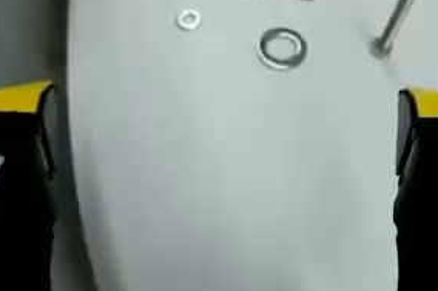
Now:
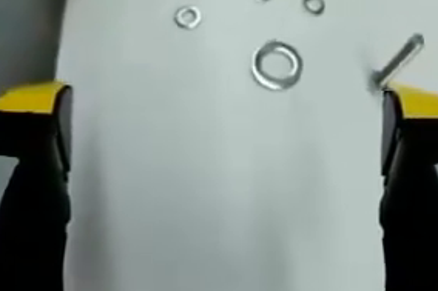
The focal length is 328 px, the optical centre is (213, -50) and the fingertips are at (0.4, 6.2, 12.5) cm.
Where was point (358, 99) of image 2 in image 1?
[362, 64]
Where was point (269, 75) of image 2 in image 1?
[275, 57]
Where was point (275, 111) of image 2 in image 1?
[286, 88]
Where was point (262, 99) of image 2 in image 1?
[272, 78]
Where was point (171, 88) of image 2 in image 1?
[183, 84]
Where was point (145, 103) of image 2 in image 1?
[159, 103]
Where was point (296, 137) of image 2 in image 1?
[309, 111]
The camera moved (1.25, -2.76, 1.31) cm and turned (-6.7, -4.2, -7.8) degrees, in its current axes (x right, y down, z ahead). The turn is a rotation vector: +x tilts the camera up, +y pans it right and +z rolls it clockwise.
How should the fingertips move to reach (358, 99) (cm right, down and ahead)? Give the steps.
Same point in image 1: (362, 64)
Lens distortion: too large to triangulate
Depth by eye ≈ 18.8 cm
Right of the camera ≈ 9.7 cm
Down from the camera ≈ 10.0 cm
From the fingertips = (right, down, depth) - fingertips = (9.7, 10.0, 18.8) - (0.4, 6.2, 12.5) = (9.3, 3.8, 6.3) cm
Between the fingers? no
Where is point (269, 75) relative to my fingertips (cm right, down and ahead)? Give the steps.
Same point in image 1: (275, 57)
Lens distortion: small
Without the rotation = (275, 57) rotated by (6.7, 4.2, 7.8) degrees = (285, 26)
Shift in y = 26 - 75 = -49 px
Pixels from centre = 26 - (-50) = 76 px
Depth = (focal length · move down - pixels from centre · move ahead) / shift = (328 · (-2.76) - 76 · 1.31) / (-49) = (-905.28 - 99.56) / (-49) = -1004.84 / (-49) = 20.5 cm
Right of the camera ≈ 3.7 cm
Down from the camera ≈ 8.3 cm
From the fingertips = (right, down, depth) - fingertips = (3.7, 8.3, 20.5) - (0.4, 6.2, 12.5) = (3.3, 2.1, 8.0) cm
Between the fingers? no
